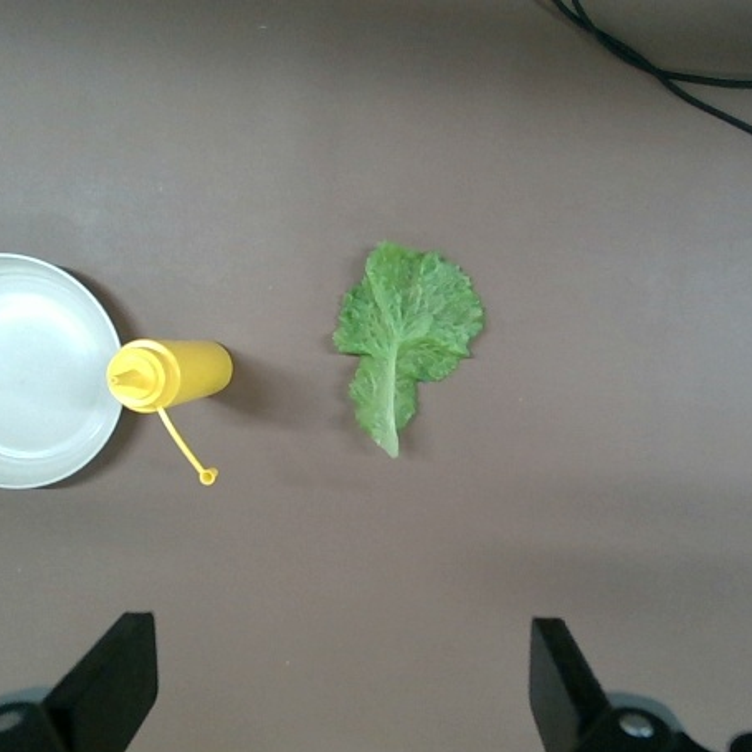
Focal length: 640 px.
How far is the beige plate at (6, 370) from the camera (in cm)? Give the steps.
Physical size: about 20.0 cm
Edges: (6, 253), (6, 488)
Size in the image = 488 - 253 = 235 px
Distance from the camera = focal length * physical size / size in the image = 640 * 20.0 / 235 = 54.5 cm
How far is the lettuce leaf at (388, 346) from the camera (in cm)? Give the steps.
Physical size: about 14.1 cm
Edges: (352, 399), (449, 261)
Size in the image = sqrt((449 - 352)^2 + (399 - 261)^2) = 169 px
Distance from the camera = focal length * physical size / size in the image = 640 * 14.1 / 169 = 53.4 cm
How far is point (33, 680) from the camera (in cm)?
58.9
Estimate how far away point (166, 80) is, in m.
0.532
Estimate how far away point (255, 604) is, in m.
0.577
